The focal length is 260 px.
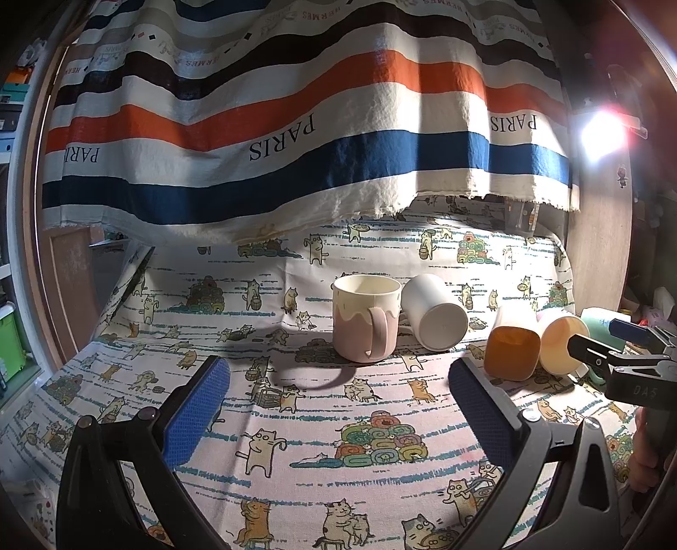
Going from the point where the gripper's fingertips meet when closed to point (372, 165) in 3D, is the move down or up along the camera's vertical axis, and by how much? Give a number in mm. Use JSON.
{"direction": "up", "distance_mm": 183}

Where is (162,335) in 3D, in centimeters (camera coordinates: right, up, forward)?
(-30.0, -9.1, 36.7)

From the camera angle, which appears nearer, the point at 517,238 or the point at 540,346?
the point at 540,346

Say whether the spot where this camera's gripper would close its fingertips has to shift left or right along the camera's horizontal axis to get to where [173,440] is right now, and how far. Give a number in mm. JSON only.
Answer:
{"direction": "left", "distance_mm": 51}

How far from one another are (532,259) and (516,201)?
13.3cm

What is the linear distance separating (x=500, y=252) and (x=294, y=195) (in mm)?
412

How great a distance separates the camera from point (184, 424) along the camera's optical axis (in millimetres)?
67

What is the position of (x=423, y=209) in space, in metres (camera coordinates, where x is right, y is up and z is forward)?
(0.202, 0.171, 0.573)

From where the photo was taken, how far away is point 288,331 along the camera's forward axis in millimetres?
383

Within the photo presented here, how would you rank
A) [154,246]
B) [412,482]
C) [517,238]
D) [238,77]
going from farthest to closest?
[517,238]
[154,246]
[238,77]
[412,482]

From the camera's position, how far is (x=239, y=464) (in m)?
0.156

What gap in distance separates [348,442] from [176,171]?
0.426 meters

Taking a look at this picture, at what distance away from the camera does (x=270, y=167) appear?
35.3 cm

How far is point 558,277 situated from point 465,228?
0.977 ft

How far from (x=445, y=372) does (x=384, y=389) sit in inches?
3.21

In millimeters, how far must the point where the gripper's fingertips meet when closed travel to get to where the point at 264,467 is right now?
124

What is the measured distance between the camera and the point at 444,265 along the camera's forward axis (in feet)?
1.468

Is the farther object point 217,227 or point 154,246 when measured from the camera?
point 154,246

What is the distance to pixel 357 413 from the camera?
8.73 inches

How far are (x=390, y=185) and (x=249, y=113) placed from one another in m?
0.260

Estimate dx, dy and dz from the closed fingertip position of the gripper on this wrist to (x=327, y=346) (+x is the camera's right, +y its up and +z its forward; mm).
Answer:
(-13, -51, 214)

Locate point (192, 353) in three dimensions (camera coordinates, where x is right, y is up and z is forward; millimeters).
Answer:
(-198, -97, 308)

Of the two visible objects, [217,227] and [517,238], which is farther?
[517,238]

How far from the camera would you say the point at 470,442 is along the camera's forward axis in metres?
0.173

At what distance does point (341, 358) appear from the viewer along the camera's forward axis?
31.6 centimetres

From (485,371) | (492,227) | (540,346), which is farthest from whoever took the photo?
(492,227)

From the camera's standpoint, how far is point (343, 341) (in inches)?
11.82
